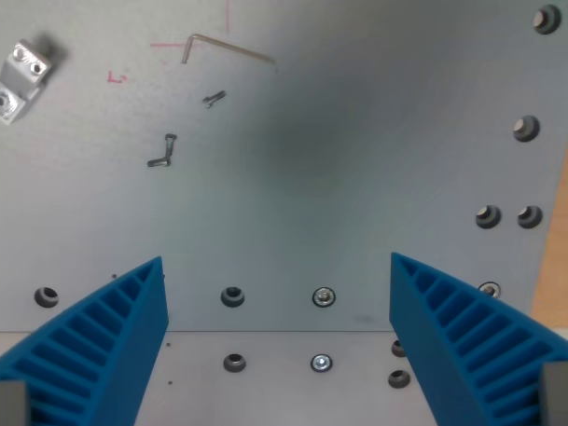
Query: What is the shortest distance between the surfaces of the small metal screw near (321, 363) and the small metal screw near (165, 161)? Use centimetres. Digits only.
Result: 19.1
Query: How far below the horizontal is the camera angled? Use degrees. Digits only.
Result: 70
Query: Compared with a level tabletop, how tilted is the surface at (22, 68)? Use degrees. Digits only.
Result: 10
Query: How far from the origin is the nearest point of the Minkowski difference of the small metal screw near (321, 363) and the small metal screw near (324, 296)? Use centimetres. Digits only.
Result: 4.5
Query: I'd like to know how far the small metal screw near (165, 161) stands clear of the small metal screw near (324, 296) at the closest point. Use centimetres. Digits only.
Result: 14.5
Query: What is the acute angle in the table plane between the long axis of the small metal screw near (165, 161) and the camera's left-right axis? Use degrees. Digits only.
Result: 53
